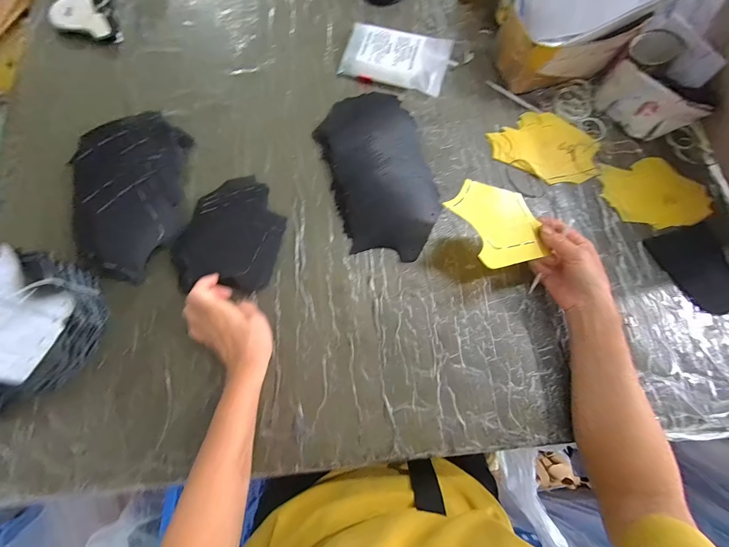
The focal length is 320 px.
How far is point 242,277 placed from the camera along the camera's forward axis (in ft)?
1.403

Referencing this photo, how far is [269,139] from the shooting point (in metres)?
0.516

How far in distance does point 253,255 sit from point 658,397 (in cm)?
54.9

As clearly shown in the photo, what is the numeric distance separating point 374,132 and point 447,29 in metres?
0.249

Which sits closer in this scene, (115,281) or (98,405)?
(98,405)

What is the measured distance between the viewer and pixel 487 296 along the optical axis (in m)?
0.441

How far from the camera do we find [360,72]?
0.532 metres

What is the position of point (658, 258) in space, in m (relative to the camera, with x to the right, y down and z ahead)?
(0.415, -0.021, 0.452)

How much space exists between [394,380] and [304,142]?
387 mm

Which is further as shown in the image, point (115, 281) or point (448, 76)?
point (448, 76)

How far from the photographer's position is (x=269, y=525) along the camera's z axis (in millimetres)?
379

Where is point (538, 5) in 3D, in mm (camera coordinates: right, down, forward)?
(259, -400, 478)

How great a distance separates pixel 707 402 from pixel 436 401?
0.335 metres

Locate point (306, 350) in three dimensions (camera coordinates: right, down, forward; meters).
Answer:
(-0.076, 0.100, 0.418)

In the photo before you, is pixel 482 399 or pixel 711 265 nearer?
pixel 482 399

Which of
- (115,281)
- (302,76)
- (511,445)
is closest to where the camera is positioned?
(511,445)

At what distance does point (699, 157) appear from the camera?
500mm

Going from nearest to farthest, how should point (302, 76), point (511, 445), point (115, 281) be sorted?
point (511, 445), point (115, 281), point (302, 76)

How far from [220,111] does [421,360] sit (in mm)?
499

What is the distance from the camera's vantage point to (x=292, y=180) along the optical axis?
49.4 centimetres

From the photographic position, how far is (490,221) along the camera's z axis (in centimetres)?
38.6

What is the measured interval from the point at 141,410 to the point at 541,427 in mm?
490

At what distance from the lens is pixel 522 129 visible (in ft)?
1.679
